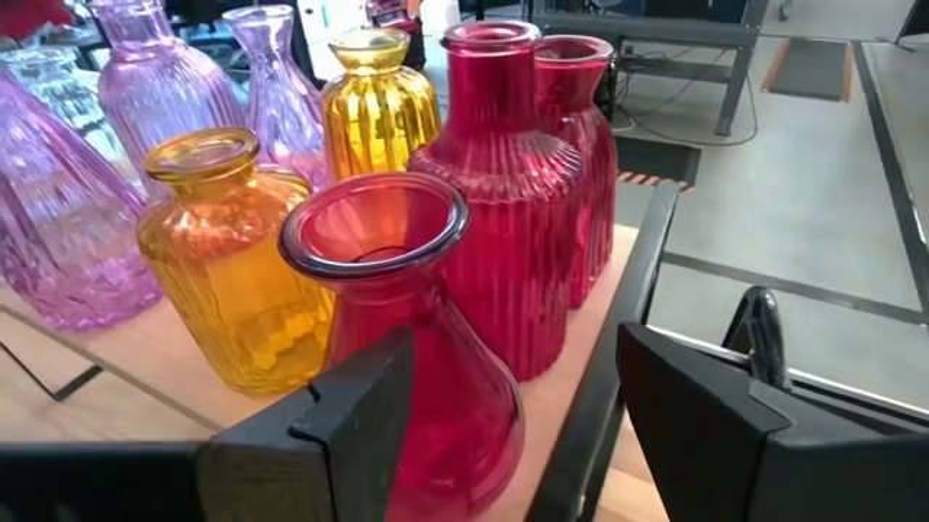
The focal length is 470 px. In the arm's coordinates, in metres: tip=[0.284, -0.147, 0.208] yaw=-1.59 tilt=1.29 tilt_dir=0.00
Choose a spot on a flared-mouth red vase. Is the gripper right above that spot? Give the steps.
Flared-mouth red vase: pixel (462, 399)
Spot straight below the gripper: (524, 447)
Offset right in the picture ≈ -0.015 m
Offset up in the picture ≈ 0.001 m
Picture right, in the arm's axes = (cos(yaw), sin(yaw)) = (cos(-1.59), sin(-1.59)) = (-0.019, -1.000)
Picture up, in the arm's axes = (-sin(yaw), cos(yaw)) = (1.000, -0.019)
Move = offset right * picture right + offset up * picture up = -0.015 * (-0.019, -1.000) + 0.001 * (1.000, -0.019) = (0.001, 0.015) m
New position = tip + move = (0.284, -0.147) + (0.001, 0.015) = (0.285, -0.132) m
Length of the move = sqrt(0.001^2 + 0.015^2) = 0.015 m
Lined up (within 0.02 m)? 0.015 < 0.02, so yes
